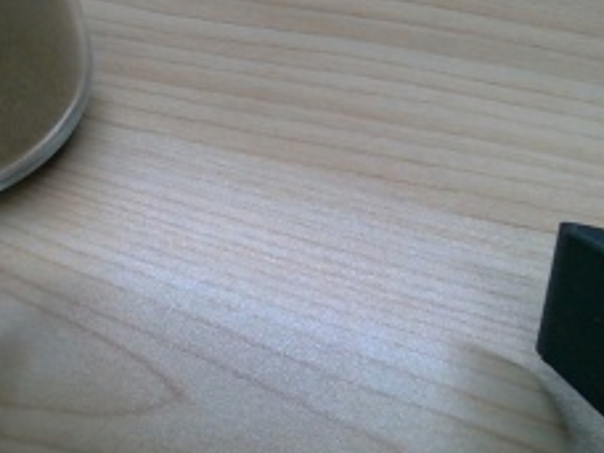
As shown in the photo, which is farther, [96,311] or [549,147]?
[549,147]

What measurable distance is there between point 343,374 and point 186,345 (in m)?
0.037

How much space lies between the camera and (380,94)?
0.191 meters

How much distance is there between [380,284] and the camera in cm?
15.1

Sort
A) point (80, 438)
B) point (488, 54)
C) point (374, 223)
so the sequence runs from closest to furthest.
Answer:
1. point (80, 438)
2. point (374, 223)
3. point (488, 54)

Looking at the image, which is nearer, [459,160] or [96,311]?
[96,311]

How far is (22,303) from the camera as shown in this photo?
13.3 cm

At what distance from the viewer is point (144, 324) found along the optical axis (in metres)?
0.136

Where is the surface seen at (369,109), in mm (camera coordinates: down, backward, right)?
(-37, -186, 21)

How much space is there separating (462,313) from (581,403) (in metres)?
0.030

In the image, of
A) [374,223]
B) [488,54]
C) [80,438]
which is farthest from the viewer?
[488,54]

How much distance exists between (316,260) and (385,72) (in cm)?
7.9

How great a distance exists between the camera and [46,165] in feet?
0.515

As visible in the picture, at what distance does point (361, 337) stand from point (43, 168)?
9.9cm

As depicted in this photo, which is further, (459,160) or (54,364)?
(459,160)

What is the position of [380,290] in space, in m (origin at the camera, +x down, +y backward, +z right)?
(0.016, -0.150, 0.019)

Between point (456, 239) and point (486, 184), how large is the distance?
0.075ft

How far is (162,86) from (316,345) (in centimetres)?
9.8

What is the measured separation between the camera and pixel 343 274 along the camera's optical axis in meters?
0.152

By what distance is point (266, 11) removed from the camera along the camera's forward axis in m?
0.210

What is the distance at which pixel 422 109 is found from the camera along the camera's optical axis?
0.189 m

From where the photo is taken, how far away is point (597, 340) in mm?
95

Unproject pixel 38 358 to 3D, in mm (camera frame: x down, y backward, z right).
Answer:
(31, -126, -61)
